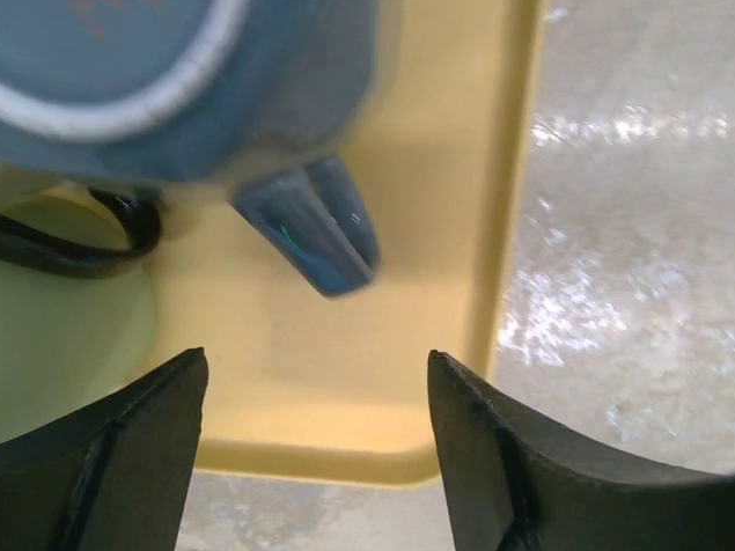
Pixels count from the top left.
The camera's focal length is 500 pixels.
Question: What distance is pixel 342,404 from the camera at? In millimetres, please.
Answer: 202

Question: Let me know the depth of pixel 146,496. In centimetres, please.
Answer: 9.8

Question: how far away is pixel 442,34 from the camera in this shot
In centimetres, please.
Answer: 15.4

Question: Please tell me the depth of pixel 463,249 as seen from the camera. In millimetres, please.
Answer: 178

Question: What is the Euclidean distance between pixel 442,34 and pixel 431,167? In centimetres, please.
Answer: 4.1

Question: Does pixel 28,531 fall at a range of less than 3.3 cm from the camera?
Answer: No

